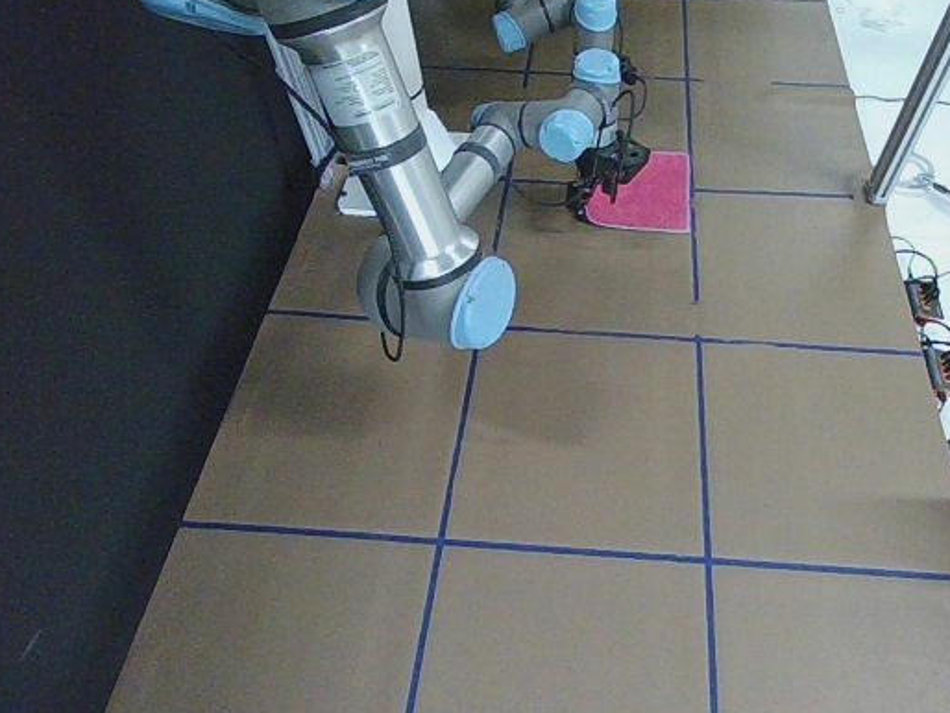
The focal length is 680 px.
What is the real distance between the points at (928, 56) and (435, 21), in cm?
125.4
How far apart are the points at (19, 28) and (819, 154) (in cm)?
140.9
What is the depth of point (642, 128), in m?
1.587
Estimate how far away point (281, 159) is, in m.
1.485
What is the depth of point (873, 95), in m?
1.830
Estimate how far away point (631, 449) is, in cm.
110.8
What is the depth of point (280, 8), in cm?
60.9
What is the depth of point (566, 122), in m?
1.038
